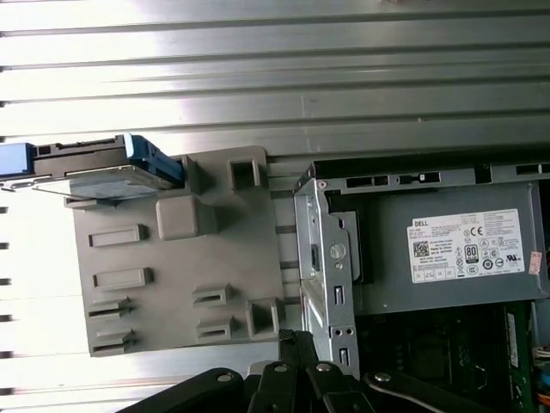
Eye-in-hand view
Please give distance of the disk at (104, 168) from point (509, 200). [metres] 0.272 m.
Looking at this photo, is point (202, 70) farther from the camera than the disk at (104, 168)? Yes.
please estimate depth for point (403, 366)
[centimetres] 35.5 cm.
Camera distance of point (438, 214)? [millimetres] 225 mm.
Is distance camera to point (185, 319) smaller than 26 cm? No.
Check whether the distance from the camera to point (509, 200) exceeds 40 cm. No.
